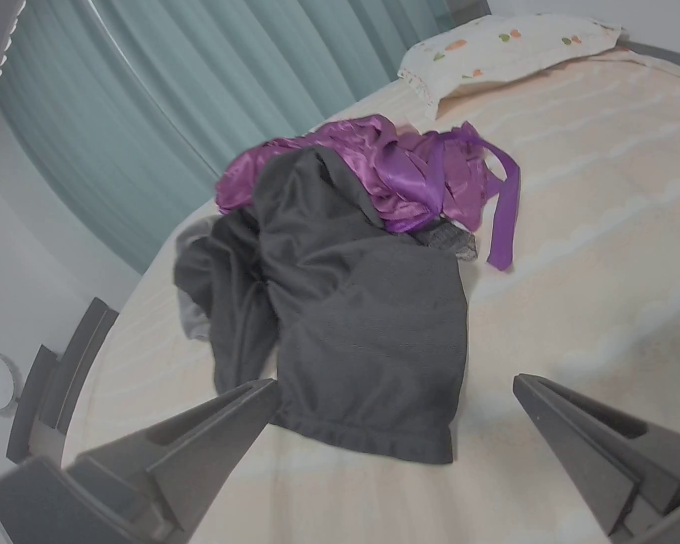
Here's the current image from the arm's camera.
[request] Which is more close to camera, point (285, 377) or point (420, 345)?
[reply] point (420, 345)
[request] Camera-to-point (451, 354) range in centimetres? No need to be exact. Leave out the unit.
[reply] 15
[request] Estimate depth: point (256, 269). Measure in centimetres. No need to be exact. Leave out the unit.
[reply] 28
[request] quick q: point (277, 45) farther from cam than point (384, 291)? True or false?
[reply] true
[request] In this picture, how far from the camera is point (238, 69) in centimetres? No need to be exact. Leave out the unit.
[reply] 110
[request] How far do you reckon point (238, 69) is from point (451, 354) in centimetres? No need to be exact. Leave out the unit.
[reply] 158
